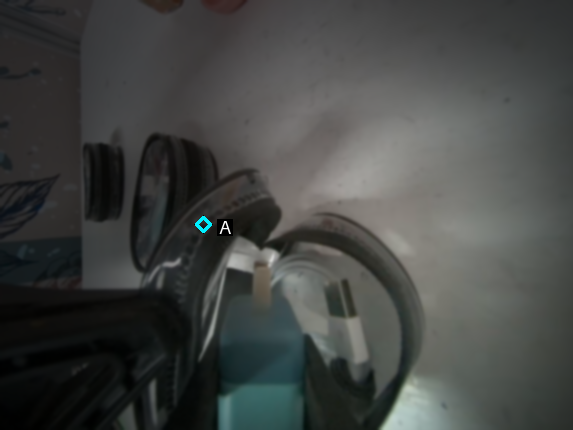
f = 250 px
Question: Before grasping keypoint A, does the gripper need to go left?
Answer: Yes.

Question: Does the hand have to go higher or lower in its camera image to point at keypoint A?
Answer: up

